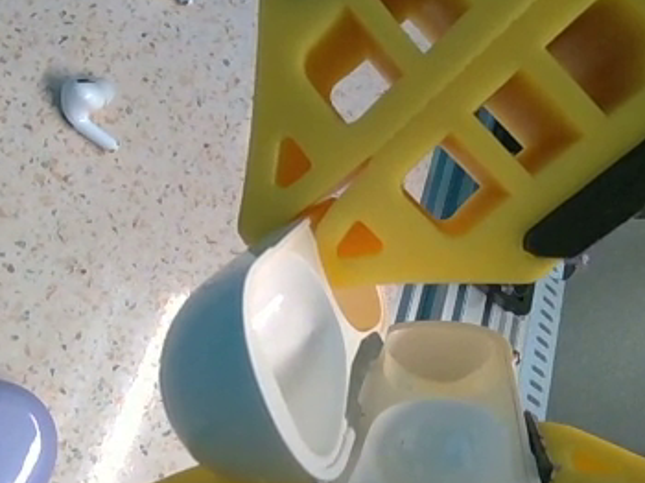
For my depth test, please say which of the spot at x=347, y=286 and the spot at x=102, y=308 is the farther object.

My answer is the spot at x=102, y=308.

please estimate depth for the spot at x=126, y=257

About 12.4in.

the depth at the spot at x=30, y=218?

Roughly 11.4in.

